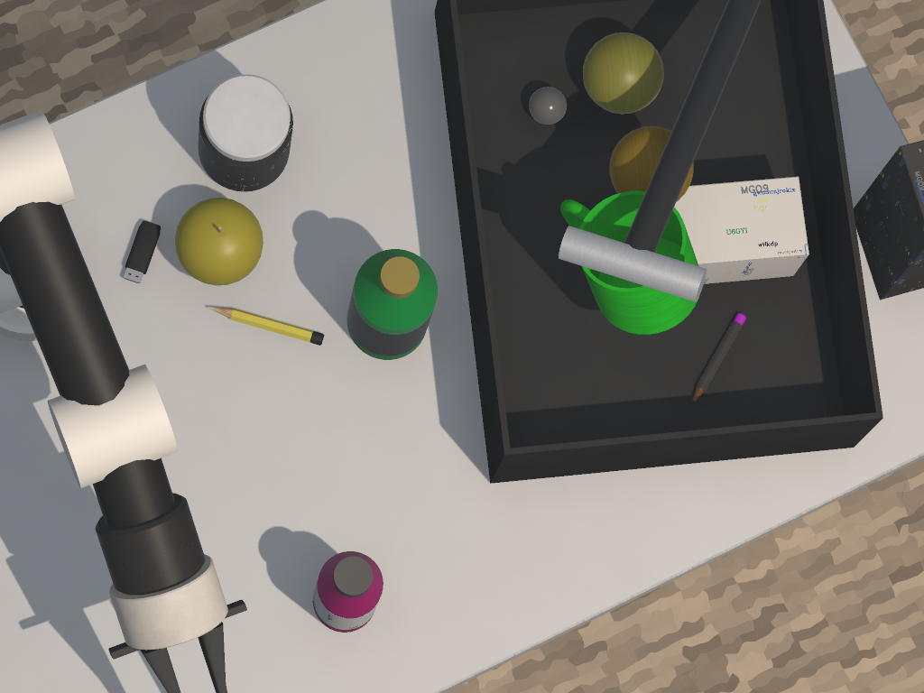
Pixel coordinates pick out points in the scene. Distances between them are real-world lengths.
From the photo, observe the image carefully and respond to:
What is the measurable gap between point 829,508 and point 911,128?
16.70 inches

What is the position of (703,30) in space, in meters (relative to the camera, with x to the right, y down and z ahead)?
(0.201, -0.264, 2.952)

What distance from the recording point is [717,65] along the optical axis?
280.1 centimetres

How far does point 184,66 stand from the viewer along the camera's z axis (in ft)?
9.546

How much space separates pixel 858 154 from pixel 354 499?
1.684ft

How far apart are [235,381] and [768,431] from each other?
0.433m

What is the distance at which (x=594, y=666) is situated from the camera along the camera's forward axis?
3615mm

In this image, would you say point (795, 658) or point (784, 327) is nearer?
point (784, 327)

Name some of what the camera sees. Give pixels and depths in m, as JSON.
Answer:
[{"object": "pen", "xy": [718, 355], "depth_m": 2.882}, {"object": "ball", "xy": [548, 106], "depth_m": 2.894}]

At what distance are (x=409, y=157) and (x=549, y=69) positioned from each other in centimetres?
14.0

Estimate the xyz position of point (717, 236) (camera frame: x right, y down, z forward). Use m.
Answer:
(0.205, -0.088, 2.835)

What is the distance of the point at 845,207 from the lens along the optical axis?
2809 millimetres

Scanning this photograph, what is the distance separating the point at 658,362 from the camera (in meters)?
2.885

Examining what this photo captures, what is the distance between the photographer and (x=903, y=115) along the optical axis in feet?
12.382

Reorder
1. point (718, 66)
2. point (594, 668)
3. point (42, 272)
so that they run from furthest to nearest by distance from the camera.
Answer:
point (594, 668), point (718, 66), point (42, 272)

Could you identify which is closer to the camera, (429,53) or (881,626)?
(429,53)

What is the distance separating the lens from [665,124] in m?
2.931

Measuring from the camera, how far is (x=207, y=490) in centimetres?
283.3
